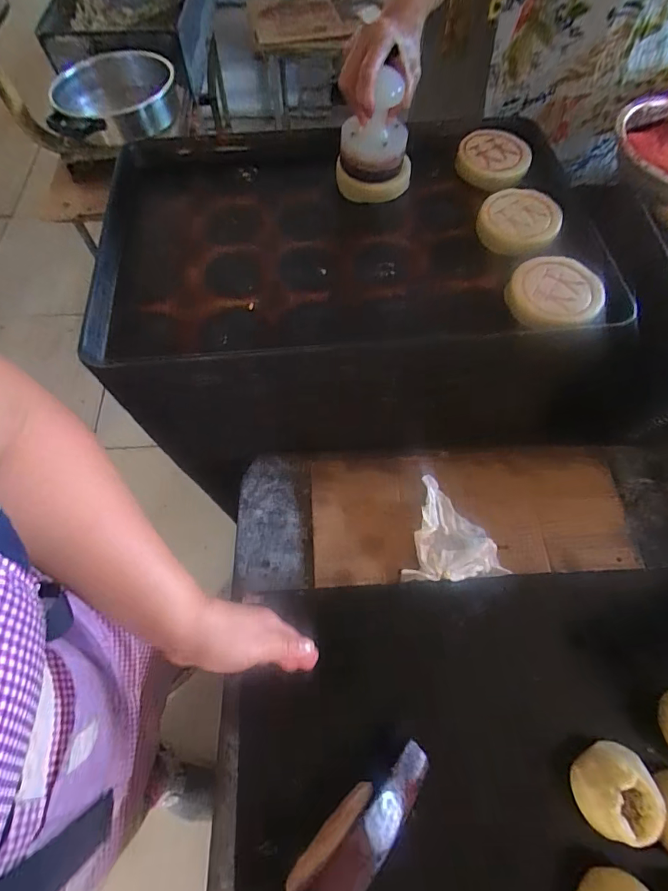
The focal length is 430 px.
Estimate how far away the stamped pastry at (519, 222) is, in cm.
53.7
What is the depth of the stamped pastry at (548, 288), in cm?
48.3
